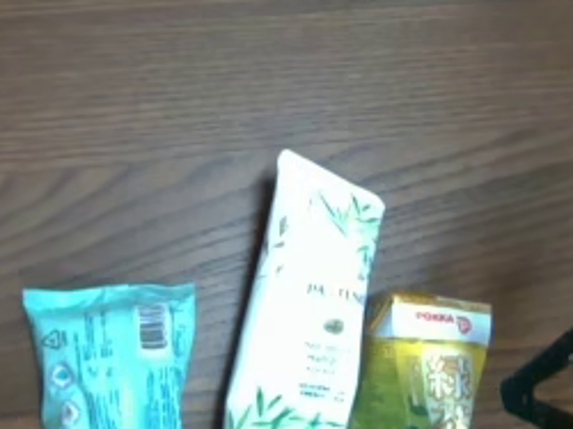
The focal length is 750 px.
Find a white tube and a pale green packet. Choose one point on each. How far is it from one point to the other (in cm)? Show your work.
White tube: pixel (299, 359), depth ≈ 36.7 cm
Pale green packet: pixel (115, 333), depth ≈ 36.5 cm
Offset in the image plane ≈ 9.1 cm
Depth offset = 36.7 - 36.5 = 0.2 cm
Straight-line distance = √(offset in the image plane² + depth offset²) = √(9.1² + 0.2²) = 9.1 cm
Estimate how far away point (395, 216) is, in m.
0.425
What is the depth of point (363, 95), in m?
0.436
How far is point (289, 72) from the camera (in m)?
0.431
